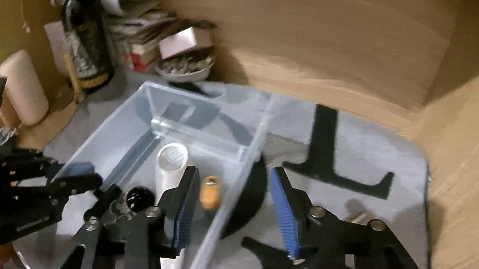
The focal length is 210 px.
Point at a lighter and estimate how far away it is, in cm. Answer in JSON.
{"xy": [209, 191], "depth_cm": 14.2}
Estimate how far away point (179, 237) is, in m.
0.069
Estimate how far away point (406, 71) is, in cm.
26.0
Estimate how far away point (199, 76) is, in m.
0.345
